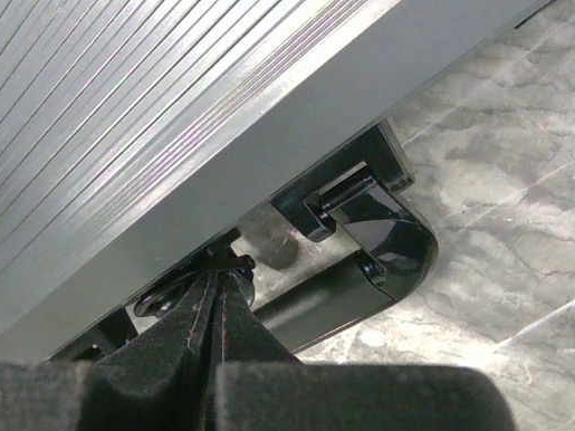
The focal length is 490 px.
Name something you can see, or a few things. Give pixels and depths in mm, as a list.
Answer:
- black handle [384, 247]: 155 mm

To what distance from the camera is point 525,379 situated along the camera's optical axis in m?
0.182

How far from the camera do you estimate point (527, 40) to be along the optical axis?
15.5 centimetres

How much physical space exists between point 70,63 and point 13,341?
72mm

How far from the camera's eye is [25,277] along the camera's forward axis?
11.0 cm

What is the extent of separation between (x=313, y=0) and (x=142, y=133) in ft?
0.141

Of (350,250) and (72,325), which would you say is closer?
(72,325)

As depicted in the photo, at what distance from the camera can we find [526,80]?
15.8 cm

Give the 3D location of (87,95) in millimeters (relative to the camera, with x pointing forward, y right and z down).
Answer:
(100, -43, -26)

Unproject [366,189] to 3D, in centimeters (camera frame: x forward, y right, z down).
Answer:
(13.8, 2.2, -0.7)

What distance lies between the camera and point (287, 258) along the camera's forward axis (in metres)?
0.198

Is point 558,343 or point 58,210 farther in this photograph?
point 558,343

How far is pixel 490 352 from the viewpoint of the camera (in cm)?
18.3

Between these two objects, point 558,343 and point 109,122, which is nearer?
point 109,122

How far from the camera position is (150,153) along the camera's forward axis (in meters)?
0.101

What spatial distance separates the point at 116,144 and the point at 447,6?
69 millimetres

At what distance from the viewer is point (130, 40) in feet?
0.313

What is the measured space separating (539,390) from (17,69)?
7.63 inches
